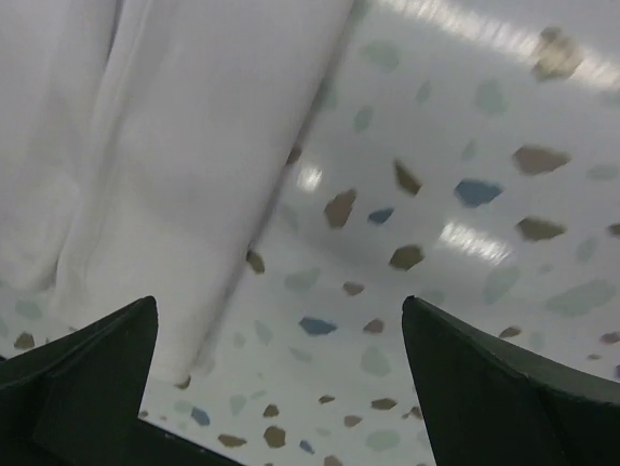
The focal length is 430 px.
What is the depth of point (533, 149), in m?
0.172
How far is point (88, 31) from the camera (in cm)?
18.9
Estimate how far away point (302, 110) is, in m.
0.184
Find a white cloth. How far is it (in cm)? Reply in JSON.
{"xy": [213, 77], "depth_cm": 18.6}
